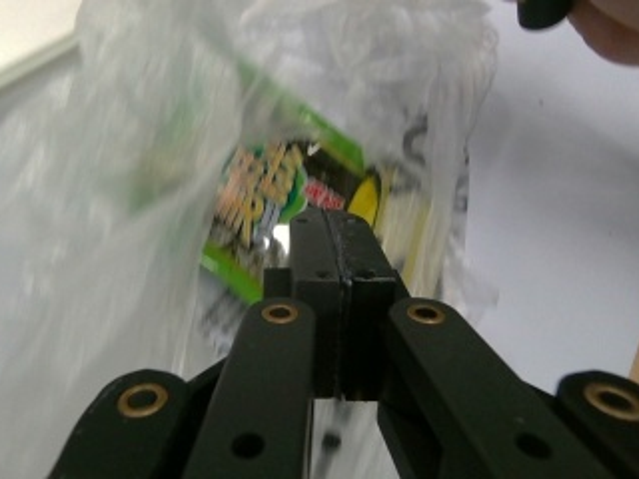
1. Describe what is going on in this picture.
A black gripper with its jaws closed is in front of a translucent plastic bag on a white surface. Inside the bag is a shiny packet with green edges and colorful lettering. Part of a hand shows at the top right corner.
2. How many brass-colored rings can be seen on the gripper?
There are four brass-colored rings on the gripper.
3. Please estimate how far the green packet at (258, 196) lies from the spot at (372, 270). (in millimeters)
around 123 mm
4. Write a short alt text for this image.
A black gripper reaches toward a colorful green-edged packet inside a translucent plastic bag.
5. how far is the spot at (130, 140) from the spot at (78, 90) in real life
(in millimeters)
around 44 mm
